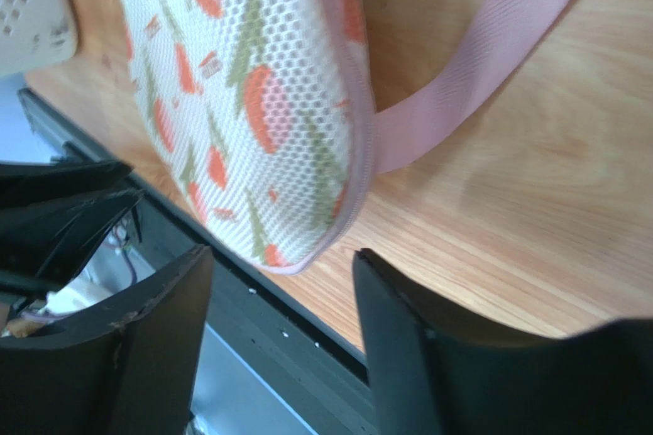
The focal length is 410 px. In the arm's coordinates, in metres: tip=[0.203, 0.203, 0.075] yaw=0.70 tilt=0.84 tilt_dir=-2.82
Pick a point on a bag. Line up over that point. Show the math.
Bag: pixel (274, 140)
Where the gripper would land: (313, 232)
Error right in the picture ≈ -0.015 m
Error up in the picture ≈ 0.036 m
Picture right, in the arm's axes = (cos(yaw), sin(yaw)) = (cos(0.70), sin(0.70)) = (0.765, 0.644)
Picture up, in the arm's axes = (-sin(yaw), cos(yaw)) = (-0.644, 0.765)
Move = error right · picture right + error up · picture up = -0.015 · (0.765, 0.644) + 0.036 · (-0.644, 0.765) = (-0.035, 0.018) m
New position = tip + move = (0.203, 0.203) + (-0.035, 0.018) = (0.168, 0.221) m
Distance to move = √((-0.035)² + 0.018²) = 0.039 m
Already lined up (within 0.02 m)? 0.039 ≥ 0.02, so no
